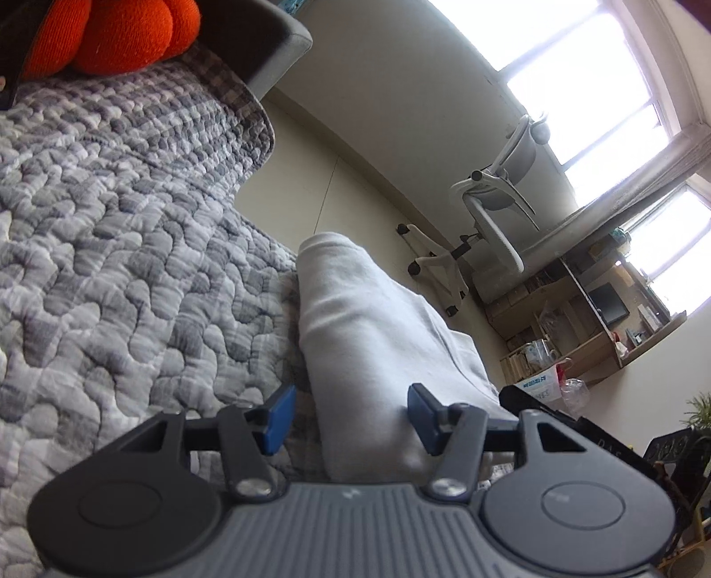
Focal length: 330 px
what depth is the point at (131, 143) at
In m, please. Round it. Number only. 0.2
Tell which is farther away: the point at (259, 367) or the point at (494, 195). point at (494, 195)
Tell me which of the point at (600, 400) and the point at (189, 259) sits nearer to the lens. point at (189, 259)
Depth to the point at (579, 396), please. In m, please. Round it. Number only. 1.4
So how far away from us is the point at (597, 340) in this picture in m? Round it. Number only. 1.5
